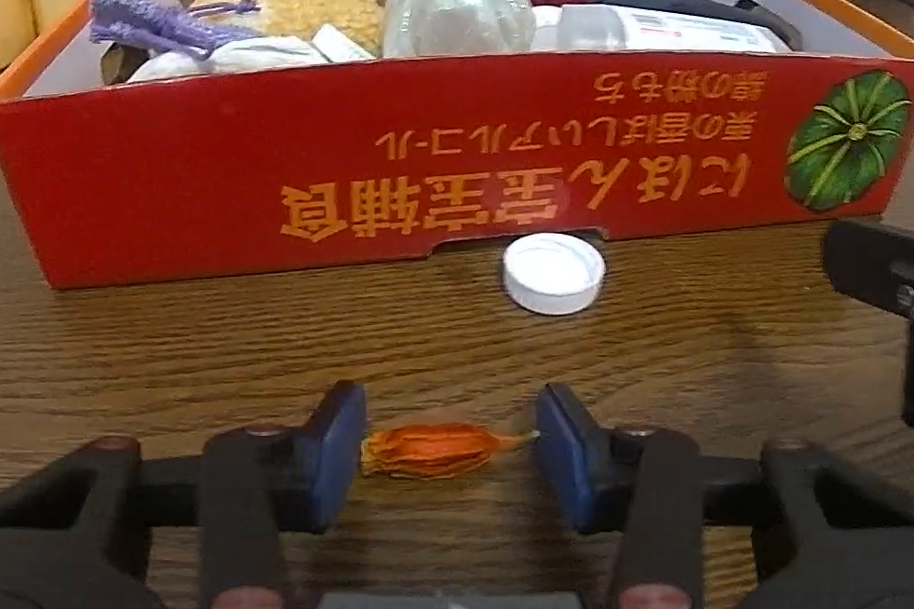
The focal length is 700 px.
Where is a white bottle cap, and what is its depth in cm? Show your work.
Location: (554, 272)
Endpoints: (501, 274), (605, 274)
Size in the image = 605 − 501 = 104 px
Physical size ≈ 3.2 cm
Distance from the camera = focal length × physical size / size in the image = 700 × 3.2 / 104 = 21.5 cm
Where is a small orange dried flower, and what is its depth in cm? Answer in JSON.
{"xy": [431, 451], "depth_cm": 15.3}
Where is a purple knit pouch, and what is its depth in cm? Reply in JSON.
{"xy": [170, 33], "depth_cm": 17.5}
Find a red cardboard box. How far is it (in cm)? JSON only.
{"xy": [459, 176], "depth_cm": 20.6}
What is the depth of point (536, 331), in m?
0.198
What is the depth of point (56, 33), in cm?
21.6
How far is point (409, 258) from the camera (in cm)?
22.5
